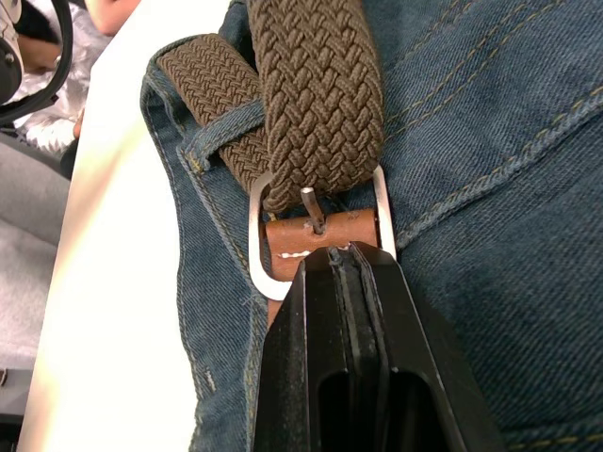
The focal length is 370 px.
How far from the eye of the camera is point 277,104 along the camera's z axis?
8.6cm

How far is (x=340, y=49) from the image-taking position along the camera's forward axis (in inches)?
3.47

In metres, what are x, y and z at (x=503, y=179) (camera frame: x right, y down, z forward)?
(0.048, -0.010, 0.087)

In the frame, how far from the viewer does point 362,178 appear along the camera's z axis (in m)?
0.098

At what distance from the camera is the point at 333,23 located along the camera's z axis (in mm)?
89

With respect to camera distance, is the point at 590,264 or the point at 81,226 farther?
the point at 81,226

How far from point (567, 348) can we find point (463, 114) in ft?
0.209

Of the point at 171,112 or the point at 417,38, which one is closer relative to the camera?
the point at 417,38

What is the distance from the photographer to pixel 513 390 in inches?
2.77

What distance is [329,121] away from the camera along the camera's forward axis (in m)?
0.088

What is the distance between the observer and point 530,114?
8.7 cm

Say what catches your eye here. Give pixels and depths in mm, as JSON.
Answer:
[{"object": "buckle", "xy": [317, 224], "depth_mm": 99}]

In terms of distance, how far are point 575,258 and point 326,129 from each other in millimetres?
59

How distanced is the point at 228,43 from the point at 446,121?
0.094 metres

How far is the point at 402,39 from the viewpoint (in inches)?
5.05

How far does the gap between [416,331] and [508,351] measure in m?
0.026

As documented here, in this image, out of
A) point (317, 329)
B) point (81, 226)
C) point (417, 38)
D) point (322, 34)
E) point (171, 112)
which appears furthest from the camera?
point (81, 226)

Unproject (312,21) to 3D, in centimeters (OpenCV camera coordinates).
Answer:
(0.3, -4.9, 8.9)
